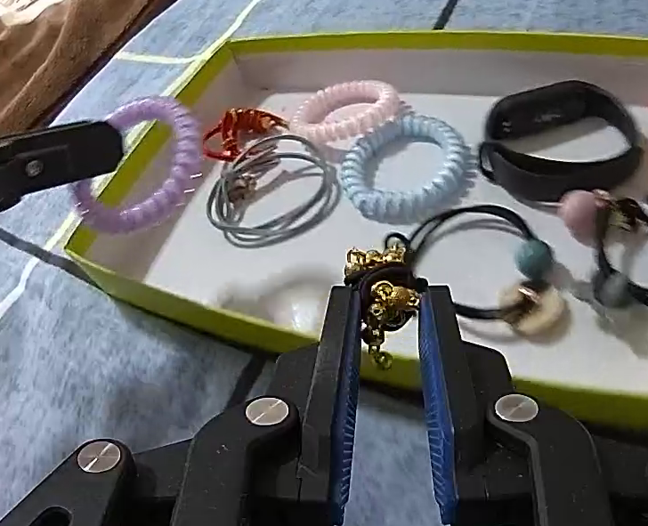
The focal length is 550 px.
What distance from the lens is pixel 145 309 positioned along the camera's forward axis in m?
0.226

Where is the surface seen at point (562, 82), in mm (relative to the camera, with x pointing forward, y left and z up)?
(204, -100, 73)

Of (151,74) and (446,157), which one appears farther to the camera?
(151,74)

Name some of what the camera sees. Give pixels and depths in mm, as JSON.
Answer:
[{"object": "gold charm", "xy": [384, 292], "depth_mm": 127}]

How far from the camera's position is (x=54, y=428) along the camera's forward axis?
21.1 cm

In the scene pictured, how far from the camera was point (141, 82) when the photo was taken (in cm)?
35.5

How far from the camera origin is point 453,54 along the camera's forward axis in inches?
9.13

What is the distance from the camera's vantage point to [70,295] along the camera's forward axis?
9.78 inches

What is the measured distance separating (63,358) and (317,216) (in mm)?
133

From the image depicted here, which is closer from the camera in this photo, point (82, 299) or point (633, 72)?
point (633, 72)

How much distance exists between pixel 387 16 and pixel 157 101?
0.181 m

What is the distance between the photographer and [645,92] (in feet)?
0.649

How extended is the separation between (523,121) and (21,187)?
7.27 inches

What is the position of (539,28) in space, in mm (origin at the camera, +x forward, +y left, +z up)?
(253, -113, 122)

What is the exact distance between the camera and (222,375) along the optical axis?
0.659 ft

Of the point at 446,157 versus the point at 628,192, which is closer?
the point at 628,192

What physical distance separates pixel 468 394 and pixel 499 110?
0.508ft

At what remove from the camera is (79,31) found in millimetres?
616
